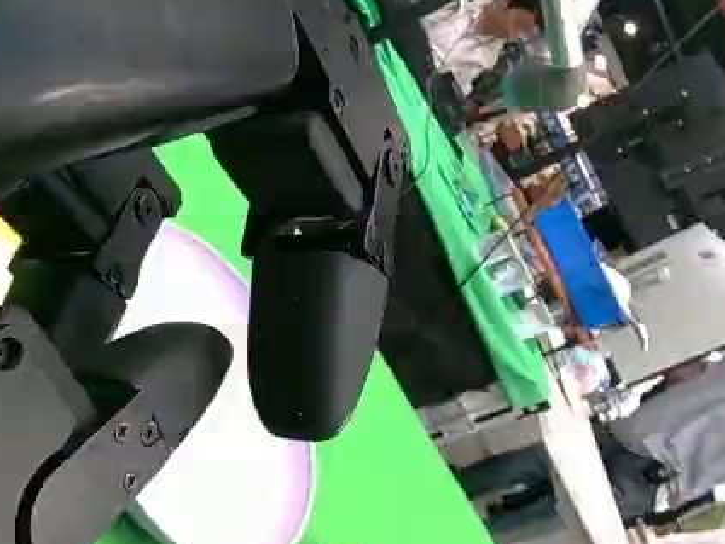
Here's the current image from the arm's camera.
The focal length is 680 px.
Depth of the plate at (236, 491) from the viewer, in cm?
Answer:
36.4 centimeters
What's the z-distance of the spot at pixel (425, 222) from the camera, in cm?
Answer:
106.9 centimeters
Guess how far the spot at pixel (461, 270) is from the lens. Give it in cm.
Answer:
108.6 centimeters
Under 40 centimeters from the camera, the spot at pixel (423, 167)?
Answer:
nope
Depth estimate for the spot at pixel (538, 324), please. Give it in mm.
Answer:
1166 millimeters
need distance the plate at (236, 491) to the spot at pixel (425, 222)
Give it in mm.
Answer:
752 millimeters
